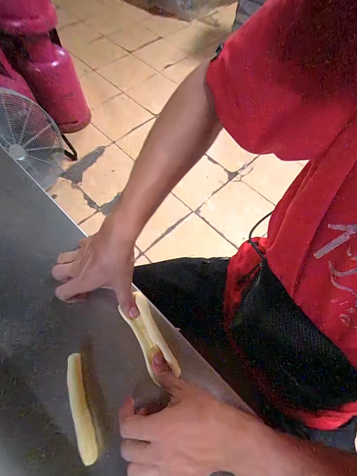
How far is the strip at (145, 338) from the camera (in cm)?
30.5
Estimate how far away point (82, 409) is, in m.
0.27
